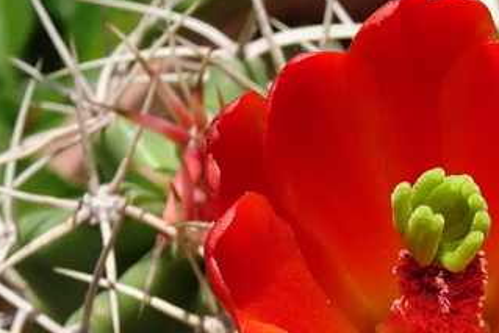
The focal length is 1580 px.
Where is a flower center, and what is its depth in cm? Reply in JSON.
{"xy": [437, 296], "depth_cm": 14.9}
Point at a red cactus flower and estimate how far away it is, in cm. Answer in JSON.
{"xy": [441, 269], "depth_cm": 14.9}
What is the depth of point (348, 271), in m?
0.160
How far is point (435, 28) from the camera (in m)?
0.146
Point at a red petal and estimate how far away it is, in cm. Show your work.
Position in the image: (337, 179)
Endpoints: (312, 53), (368, 329)
Span in the image = sqrt((368 - 312)^2 + (329 - 53)^2) = 282 px
Physical span ≈ 2.7 cm
Depth = focal length * physical span / span in the image = 1580 * 2.7 / 282 = 15.1 cm
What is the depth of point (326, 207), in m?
0.152
